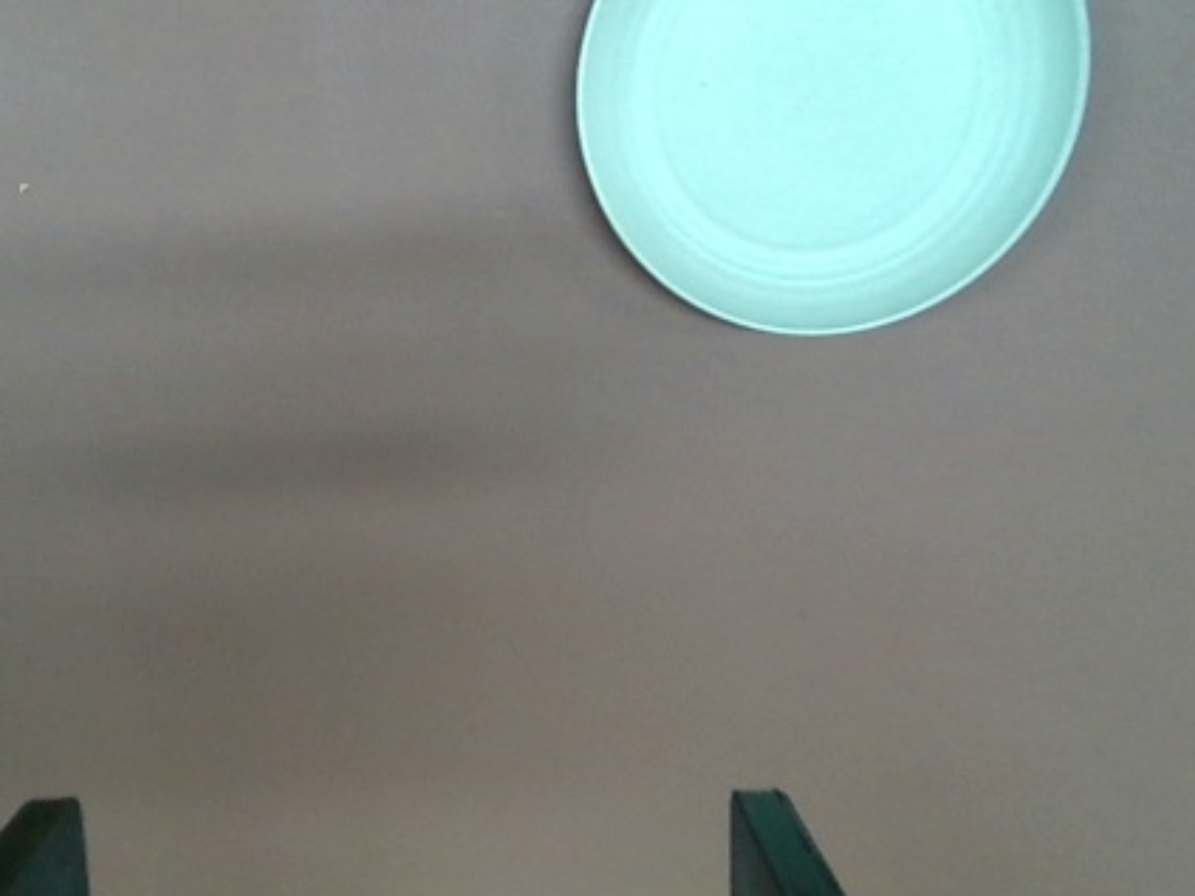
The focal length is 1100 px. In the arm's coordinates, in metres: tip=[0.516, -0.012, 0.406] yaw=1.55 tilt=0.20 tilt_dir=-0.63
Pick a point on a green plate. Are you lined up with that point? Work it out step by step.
Green plate: pixel (834, 72)
Where the gripper would land: (546, 308)
Error right in the image: about 0.133 m
Error up in the image: about 0.114 m
Image right, in the arm's axes = (cos(yaw), sin(yaw)) = (cos(1.55), sin(1.55)) = (0.021, 1.000)
Image up, in the arm's axes = (-sin(yaw), cos(yaw)) = (-1.000, 0.021)
Move = error right * image right + error up * image up = 0.133 * (0.021, 1.000) + 0.114 * (-1.000, 0.021) = (-0.111, 0.135) m
New position = tip + move = (0.516, -0.012) + (-0.111, 0.135) = (0.405, 0.123) m
Distance to move = sqrt((-0.111)^2 + 0.135^2) = 0.175 m
Lined up (within 0.02 m)? 0.175 >= 0.02, so no
